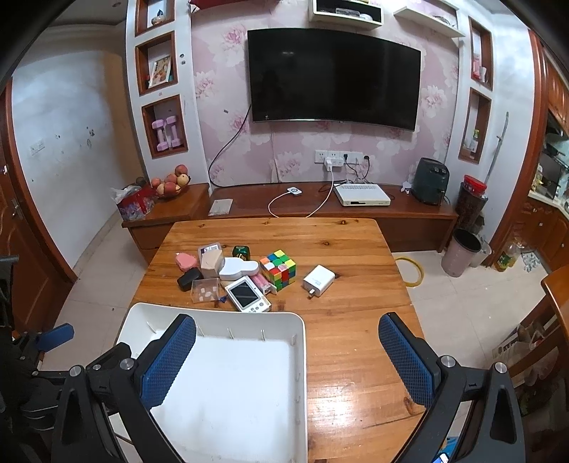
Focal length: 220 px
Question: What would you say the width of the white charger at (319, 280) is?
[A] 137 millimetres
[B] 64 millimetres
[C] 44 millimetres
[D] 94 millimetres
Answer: [B]

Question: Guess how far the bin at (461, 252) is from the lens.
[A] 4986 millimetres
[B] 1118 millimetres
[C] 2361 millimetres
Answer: [B]

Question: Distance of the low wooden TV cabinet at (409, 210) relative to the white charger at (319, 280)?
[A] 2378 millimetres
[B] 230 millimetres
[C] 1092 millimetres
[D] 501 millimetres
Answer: [C]

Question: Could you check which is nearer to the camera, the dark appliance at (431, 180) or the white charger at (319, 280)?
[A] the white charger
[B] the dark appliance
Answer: [A]

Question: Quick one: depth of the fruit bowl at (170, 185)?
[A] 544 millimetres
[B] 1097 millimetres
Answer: [B]

